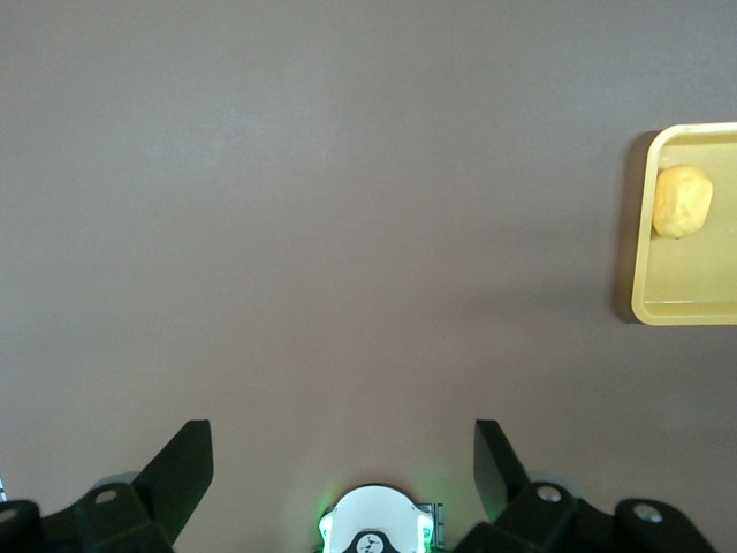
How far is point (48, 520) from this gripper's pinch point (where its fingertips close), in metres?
0.089

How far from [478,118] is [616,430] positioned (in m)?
0.499

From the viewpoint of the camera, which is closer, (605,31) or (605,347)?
(605,31)

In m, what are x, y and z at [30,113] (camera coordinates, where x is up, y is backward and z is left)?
(0.236, -0.623, 0.481)

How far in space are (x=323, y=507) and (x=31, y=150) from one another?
69.9 cm

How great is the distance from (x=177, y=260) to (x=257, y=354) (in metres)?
0.181

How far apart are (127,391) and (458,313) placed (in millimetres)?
537

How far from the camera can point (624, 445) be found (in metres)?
0.668

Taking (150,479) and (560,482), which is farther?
(560,482)

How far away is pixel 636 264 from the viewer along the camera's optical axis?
0.600 metres

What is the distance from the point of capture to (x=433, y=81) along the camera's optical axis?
0.579m

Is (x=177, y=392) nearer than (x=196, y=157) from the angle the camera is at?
No

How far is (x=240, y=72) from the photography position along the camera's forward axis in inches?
23.44

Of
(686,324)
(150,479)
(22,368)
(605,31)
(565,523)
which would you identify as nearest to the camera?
(565,523)

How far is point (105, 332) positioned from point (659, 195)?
32.20 inches

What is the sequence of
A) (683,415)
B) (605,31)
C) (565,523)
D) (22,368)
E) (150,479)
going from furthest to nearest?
(22,368) → (683,415) → (605,31) → (150,479) → (565,523)

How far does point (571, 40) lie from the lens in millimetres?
557

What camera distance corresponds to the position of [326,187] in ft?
2.031

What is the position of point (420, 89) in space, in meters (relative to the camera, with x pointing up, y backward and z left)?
(0.252, -0.583, -0.064)

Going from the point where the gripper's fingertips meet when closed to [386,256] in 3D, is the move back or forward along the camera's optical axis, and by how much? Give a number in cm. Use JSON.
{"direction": "forward", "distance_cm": 46.8}

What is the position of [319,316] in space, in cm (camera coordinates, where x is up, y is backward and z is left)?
(-5.1, -65.9, 7.7)

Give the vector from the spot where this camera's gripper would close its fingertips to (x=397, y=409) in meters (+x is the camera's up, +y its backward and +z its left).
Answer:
(-0.134, -0.518, -0.050)

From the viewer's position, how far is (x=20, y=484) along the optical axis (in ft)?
2.508

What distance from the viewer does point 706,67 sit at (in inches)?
21.79

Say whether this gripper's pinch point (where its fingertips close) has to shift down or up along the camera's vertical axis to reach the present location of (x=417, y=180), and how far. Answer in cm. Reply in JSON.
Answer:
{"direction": "up", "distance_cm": 20.0}

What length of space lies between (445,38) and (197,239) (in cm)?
43.5

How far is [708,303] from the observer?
61.4 cm
